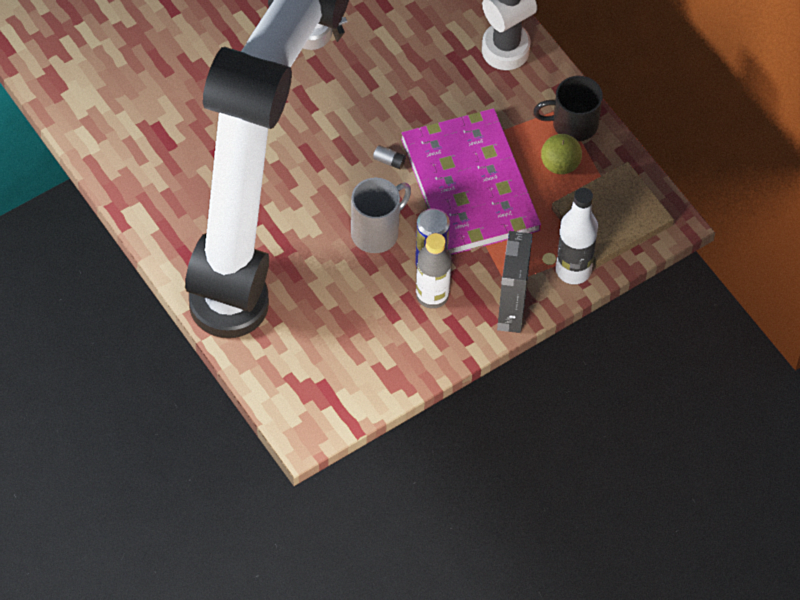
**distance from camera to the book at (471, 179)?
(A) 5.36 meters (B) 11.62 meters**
(A)

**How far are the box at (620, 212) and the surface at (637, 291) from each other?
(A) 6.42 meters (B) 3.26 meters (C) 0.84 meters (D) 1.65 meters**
(C)

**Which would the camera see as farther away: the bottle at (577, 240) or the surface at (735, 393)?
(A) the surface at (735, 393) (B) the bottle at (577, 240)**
(A)

